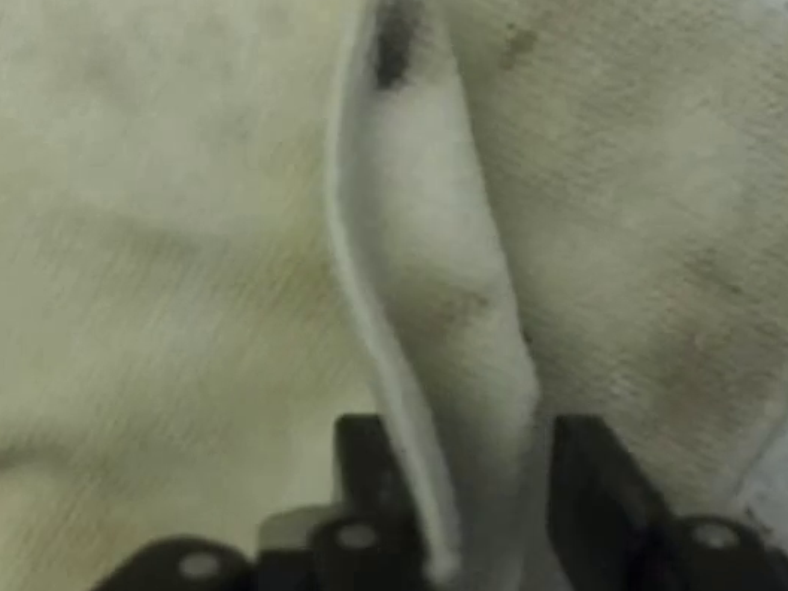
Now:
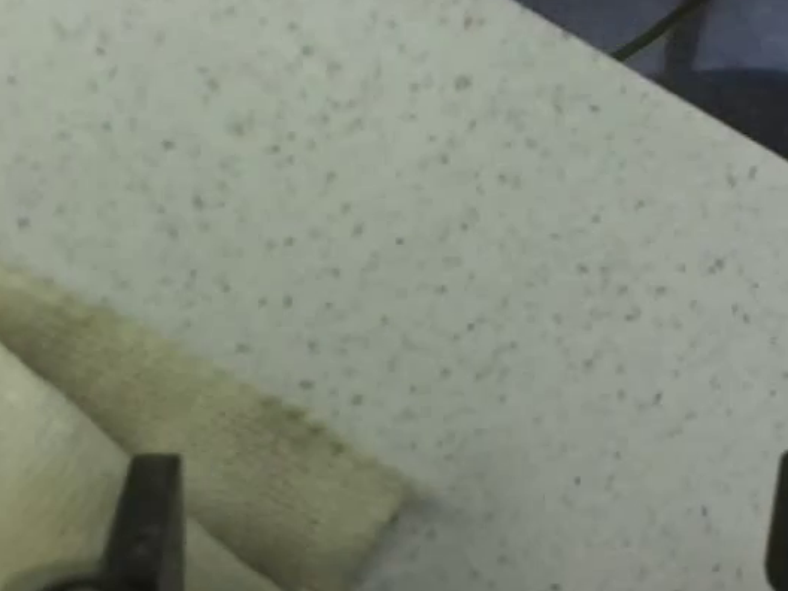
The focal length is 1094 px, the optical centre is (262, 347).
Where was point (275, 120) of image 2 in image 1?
out of view
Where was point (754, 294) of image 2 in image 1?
out of view
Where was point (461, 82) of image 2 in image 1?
out of view
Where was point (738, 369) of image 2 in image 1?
out of view
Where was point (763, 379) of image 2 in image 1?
out of view
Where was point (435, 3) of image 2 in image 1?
out of view
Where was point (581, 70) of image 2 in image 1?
out of view
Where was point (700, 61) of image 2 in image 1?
out of view
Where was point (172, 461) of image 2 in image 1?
on the gripper
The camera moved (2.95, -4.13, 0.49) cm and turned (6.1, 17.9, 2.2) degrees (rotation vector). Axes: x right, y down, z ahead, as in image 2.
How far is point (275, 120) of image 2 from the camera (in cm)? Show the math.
In image 1: out of view, so can't triangulate
Depth: about 19.2 cm
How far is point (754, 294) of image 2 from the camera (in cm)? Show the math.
In image 1: out of view, so can't triangulate
Depth: about 22.4 cm
